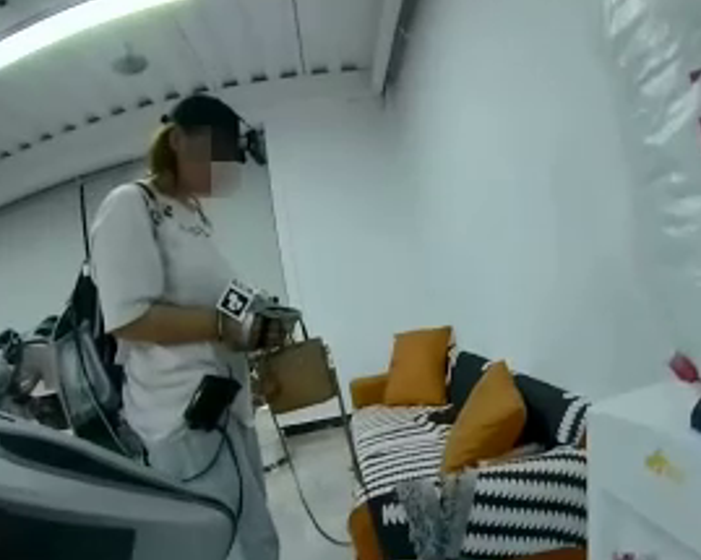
**Which lies at a shorter distance from the camera: the point at (x=345, y=483) or the point at (x=410, y=201)? Tell me briefly.**
The point at (x=345, y=483), by the look of it.

**Estimate how far from the lens the point at (x=530, y=45) is. Give it in m. Tell me briefly.**
Around 1.038m.

**Who's farther from the camera here, the point at (x=298, y=524) or the point at (x=587, y=110)? Tell me briefly.**
My answer is the point at (x=298, y=524).

